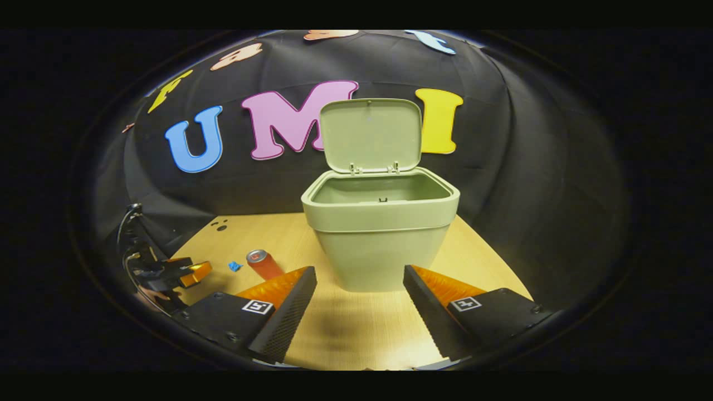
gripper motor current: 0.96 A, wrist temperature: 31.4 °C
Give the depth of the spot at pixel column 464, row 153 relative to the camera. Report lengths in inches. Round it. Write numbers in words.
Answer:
twenty-one inches
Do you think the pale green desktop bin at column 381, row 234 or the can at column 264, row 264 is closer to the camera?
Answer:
the pale green desktop bin
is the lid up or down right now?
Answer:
the lid is up, so it's open.
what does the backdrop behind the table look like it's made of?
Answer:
black fabric
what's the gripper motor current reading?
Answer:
the gripper motor current is 0.96 A.
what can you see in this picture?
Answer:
there's a green bin, a drink can, a small blue object, some colorful letters on a black backdrop, a wooden table and gripper fingers.
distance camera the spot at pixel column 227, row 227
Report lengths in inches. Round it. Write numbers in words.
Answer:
twenty-six inches
